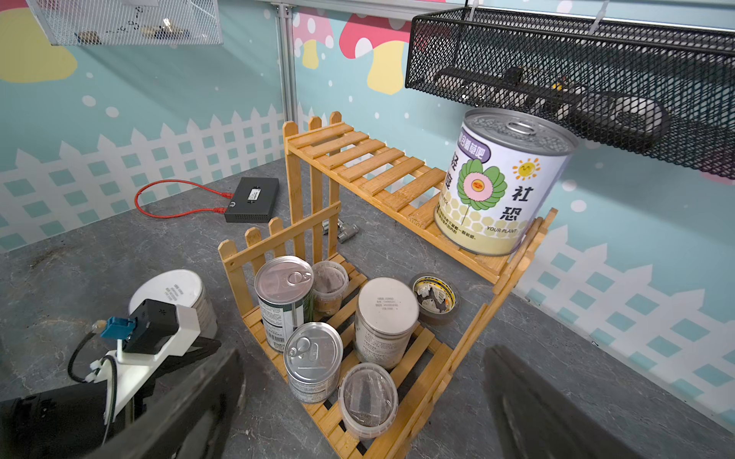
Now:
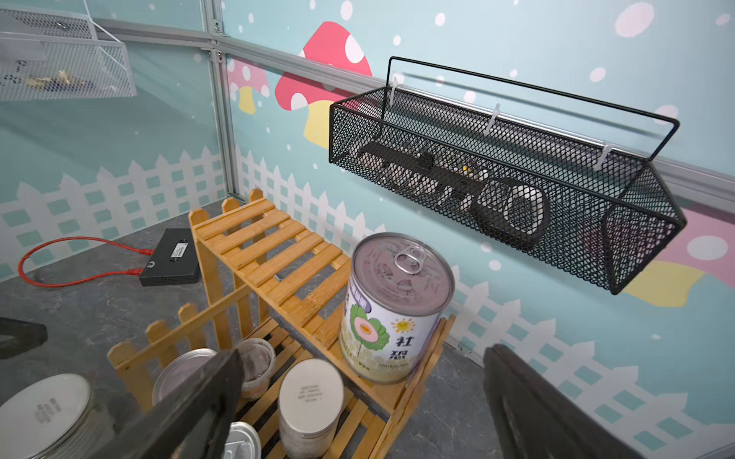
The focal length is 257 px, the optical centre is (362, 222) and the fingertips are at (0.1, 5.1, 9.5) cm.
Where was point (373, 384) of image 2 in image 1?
[475, 255]
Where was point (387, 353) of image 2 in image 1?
[500, 210]
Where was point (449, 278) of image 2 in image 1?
[568, 140]
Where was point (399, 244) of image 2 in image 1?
[508, 118]
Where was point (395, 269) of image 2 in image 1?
[509, 130]
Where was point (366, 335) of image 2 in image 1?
[478, 193]
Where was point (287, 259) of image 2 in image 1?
[374, 164]
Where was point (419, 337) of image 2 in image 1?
[537, 193]
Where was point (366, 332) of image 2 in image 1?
[477, 189]
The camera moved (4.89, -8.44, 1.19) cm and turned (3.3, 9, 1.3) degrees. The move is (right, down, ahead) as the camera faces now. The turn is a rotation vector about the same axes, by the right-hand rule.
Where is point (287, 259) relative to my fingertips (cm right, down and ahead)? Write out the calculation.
Same point in image 1: (374, 164)
Lens distortion: small, but non-square pixels can throw off triangulation
Depth ≈ 29.2 cm
Right of the camera ≈ -8.5 cm
Down from the camera ≈ 3.9 cm
From the fingertips = (right, down, depth) − fingertips = (-8.5, 3.9, 29.2) − (0.1, 5.1, 9.5) = (-8.6, -1.2, 19.7) cm
Between the fingers? no
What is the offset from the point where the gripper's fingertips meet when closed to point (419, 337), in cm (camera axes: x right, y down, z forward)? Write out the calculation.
Same point in image 1: (537, 193)
Lens distortion: small
Without the rotation = (537, 193) rotated by (-3.3, -9, -1.3) degrees = (482, 207)
Parallax in y = 207 − 337 = -130 px
Pixels from centre = 207 − 222 = -15 px
Depth = (focal length × move down − pixels from centre × move ahead) / parallax = (257 × (-8.44) − (-15) × 1.19) / (-130) = (-2169.08 − (-17.85)) / (-130) = -2151.23 / (-130) = 16.5 cm
Right of the camera ≈ 3.7 cm
Down from the camera ≈ 6.9 cm
From the fingertips = (right, down, depth) − fingertips = (3.7, 6.9, 16.5) − (0.1, 5.1, 9.5) = (3.6, 1.8, 7.0) cm
Between the fingers? no
